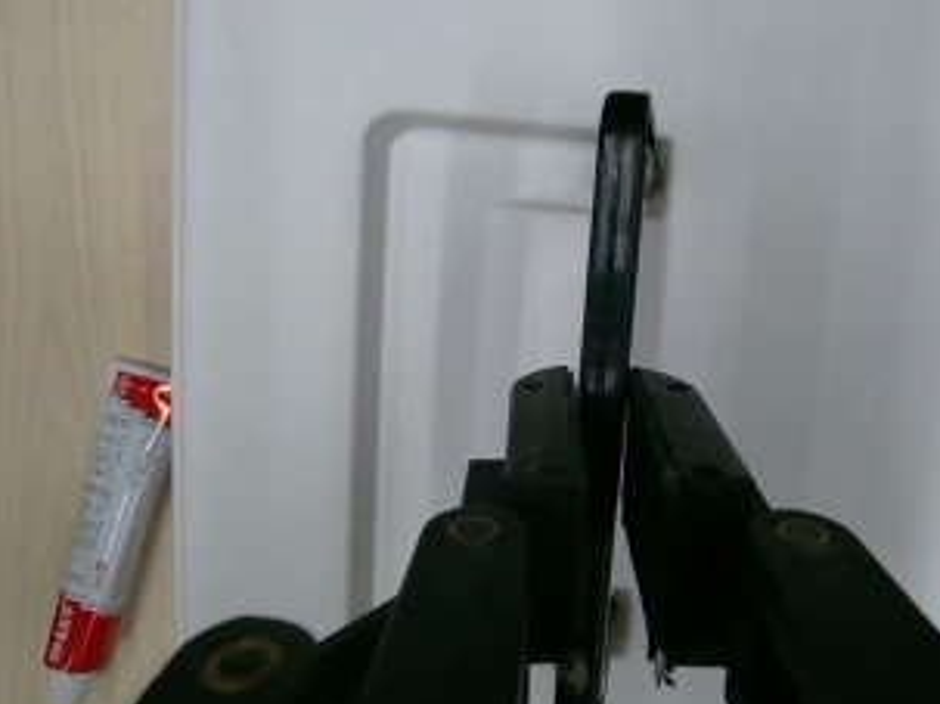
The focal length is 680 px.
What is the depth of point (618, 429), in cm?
9.4
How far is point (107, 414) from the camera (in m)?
0.25
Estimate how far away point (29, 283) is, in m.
0.25
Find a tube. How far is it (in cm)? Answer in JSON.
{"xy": [107, 534], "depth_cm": 25.1}
